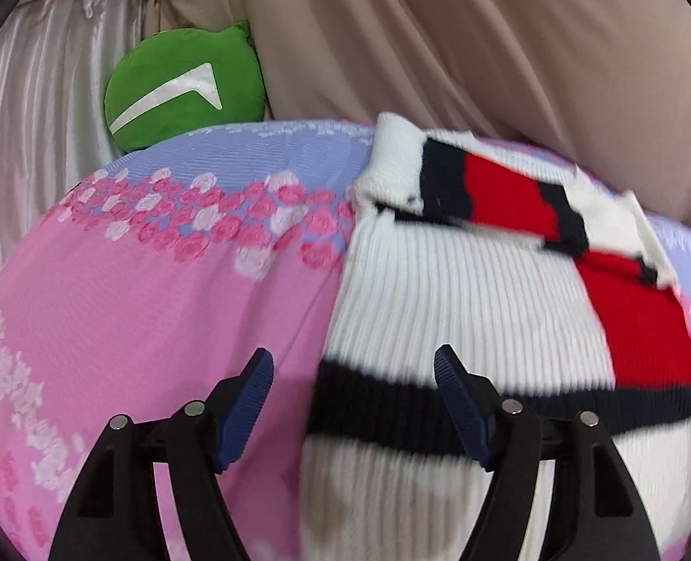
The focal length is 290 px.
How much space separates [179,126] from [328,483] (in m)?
0.558

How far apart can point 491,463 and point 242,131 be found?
45.7cm

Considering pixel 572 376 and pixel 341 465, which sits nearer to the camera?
pixel 341 465

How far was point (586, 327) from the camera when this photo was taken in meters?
0.169

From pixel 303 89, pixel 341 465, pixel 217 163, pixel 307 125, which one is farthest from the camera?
pixel 303 89

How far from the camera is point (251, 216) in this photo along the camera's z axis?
24.7cm

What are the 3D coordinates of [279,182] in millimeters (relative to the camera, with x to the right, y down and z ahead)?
(-68, -101, 281)

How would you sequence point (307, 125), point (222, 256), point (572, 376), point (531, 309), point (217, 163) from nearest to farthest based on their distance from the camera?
1. point (572, 376)
2. point (531, 309)
3. point (222, 256)
4. point (217, 163)
5. point (307, 125)

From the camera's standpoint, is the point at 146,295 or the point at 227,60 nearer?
the point at 146,295

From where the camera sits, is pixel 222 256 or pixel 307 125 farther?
pixel 307 125

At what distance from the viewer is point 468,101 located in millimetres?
398

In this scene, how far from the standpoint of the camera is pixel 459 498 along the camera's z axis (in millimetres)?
102

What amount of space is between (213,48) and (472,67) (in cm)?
45.4

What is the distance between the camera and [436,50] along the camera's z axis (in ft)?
1.103

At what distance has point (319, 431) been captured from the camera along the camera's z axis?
12.6 centimetres

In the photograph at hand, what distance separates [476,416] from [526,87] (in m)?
0.479

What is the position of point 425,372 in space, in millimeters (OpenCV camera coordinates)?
(45, 51, 151)

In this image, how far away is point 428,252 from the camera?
8.43 inches

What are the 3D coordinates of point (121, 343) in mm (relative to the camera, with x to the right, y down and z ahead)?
(-161, 46, 157)

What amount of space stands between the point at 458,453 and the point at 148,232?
0.314 meters

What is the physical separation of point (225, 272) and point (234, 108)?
40.5cm

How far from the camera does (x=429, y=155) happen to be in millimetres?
283

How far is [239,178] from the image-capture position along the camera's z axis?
29.5 cm
